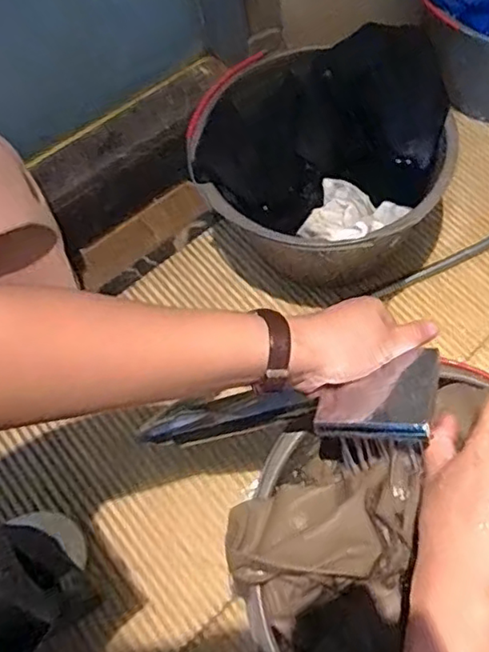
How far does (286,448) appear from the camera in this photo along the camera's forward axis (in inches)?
19.19

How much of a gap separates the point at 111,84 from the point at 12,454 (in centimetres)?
41.3

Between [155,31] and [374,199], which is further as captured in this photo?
[155,31]

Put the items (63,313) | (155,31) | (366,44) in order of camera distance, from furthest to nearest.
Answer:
1. (155,31)
2. (366,44)
3. (63,313)

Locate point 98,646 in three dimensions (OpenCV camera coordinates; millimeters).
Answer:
(-121, 281, 608)

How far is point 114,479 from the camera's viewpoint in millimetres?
687

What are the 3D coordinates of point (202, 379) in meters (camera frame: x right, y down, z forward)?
(-0.023, 0.030, 0.385)

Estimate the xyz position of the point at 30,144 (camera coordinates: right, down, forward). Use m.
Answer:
(-0.239, -0.214, 0.719)

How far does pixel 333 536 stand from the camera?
16.29 inches

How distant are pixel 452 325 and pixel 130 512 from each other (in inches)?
15.54

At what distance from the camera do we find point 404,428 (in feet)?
1.277

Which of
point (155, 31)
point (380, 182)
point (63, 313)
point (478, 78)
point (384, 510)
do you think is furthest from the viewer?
point (478, 78)

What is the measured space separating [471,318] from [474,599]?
0.415 metres

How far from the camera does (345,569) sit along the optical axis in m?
0.413

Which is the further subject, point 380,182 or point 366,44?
point 380,182

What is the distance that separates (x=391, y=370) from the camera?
1.409 feet

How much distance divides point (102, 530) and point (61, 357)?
340 mm

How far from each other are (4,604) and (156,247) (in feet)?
1.508

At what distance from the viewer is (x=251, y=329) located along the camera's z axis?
0.388 m

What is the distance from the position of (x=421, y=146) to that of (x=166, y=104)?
0.317 meters

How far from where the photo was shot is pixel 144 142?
2.344 feet

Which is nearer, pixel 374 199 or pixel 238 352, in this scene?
pixel 238 352

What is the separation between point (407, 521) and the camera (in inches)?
16.66
